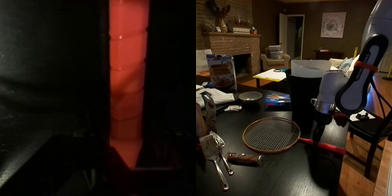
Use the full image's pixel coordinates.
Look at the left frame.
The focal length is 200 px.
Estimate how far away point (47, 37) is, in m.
0.140
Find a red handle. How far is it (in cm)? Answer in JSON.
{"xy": [128, 62], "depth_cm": 13.2}
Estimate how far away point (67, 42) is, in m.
0.144
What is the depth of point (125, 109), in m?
0.144
